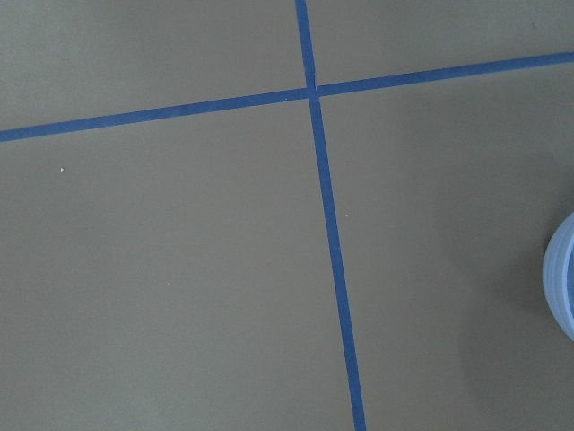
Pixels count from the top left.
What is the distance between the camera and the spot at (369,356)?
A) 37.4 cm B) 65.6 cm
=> A)
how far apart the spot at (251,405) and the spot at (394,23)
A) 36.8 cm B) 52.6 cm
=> A)
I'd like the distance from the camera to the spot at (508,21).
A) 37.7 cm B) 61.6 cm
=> A)
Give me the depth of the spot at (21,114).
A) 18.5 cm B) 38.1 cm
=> B)
